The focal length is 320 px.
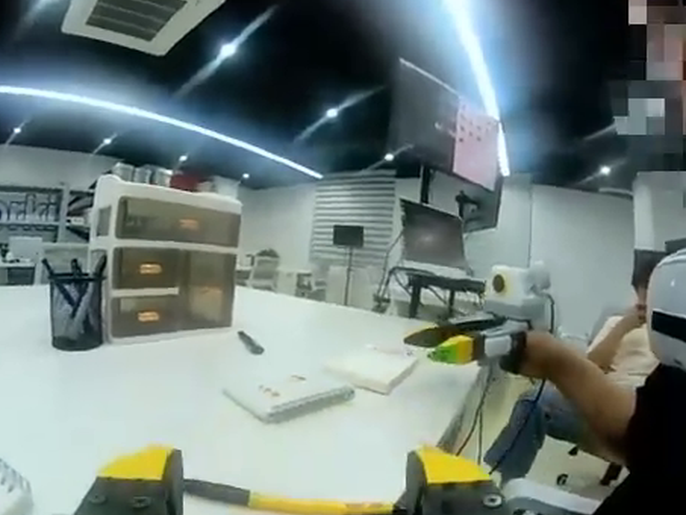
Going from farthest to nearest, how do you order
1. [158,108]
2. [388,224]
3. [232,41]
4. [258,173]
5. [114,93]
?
[258,173], [388,224], [158,108], [114,93], [232,41]

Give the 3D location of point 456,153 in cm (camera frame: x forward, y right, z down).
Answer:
(107.9, 42.1, -38.4)

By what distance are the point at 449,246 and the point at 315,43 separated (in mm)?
2328

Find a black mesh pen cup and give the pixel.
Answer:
[79, 311]

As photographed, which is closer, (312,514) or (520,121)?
(312,514)

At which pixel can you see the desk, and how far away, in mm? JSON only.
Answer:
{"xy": [32, 402], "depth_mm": 150}

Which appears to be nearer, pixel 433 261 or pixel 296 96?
pixel 433 261

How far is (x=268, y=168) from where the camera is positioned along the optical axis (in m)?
5.669

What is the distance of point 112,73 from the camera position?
7.527 ft

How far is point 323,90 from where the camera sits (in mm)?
3214

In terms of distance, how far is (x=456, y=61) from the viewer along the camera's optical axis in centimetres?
239.2

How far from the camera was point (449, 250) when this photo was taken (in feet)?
3.799

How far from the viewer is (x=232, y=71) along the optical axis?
2.779 metres

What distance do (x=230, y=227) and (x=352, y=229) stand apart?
488.2cm

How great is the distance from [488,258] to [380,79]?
9.662ft

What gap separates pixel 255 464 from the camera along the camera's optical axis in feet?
0.558

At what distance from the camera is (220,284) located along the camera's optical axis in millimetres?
506

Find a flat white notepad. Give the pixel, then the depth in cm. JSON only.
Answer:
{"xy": [286, 397], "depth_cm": 26.3}

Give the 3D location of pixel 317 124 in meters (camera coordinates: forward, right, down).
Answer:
(4.032, -0.292, -1.786)

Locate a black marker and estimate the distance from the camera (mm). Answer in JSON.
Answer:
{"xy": [250, 344], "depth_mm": 438}

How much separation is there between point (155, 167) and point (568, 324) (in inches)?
277.97

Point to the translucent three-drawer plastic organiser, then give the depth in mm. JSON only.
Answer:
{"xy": [164, 276], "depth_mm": 412}
